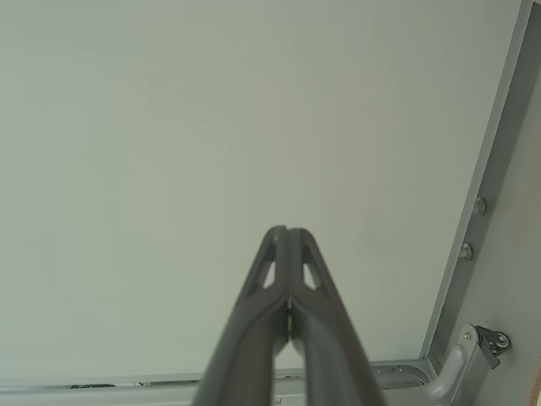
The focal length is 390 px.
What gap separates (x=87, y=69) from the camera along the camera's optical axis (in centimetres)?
56.9

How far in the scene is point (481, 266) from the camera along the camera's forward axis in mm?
793

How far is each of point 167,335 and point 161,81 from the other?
0.523 m

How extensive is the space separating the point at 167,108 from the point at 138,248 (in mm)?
271

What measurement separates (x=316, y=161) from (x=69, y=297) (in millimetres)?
549

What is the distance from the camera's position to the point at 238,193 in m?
0.681

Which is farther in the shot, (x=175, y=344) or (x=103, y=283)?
(x=175, y=344)

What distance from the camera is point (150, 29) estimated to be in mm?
553

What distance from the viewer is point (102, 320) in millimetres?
791

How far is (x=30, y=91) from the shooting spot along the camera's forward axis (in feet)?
1.886

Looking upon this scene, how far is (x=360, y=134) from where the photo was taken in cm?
64.6

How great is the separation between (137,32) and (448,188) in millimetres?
577

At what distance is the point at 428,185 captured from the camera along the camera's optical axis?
27.48 inches

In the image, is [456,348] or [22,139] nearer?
[22,139]

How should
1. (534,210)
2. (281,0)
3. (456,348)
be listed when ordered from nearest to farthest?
(281,0)
(534,210)
(456,348)

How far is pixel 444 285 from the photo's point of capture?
81.3 cm

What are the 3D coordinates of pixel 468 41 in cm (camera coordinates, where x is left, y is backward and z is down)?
(-30.2, -58.4, -24.6)

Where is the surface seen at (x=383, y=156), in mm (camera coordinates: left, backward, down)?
(-195, -666, -80)

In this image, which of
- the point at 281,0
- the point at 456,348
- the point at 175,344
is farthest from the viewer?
the point at 175,344

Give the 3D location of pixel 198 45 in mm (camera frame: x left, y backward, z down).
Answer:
(104, -568, -230)

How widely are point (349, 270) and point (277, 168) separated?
26.9cm

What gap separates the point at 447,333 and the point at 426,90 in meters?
0.599

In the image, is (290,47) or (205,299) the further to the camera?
(205,299)
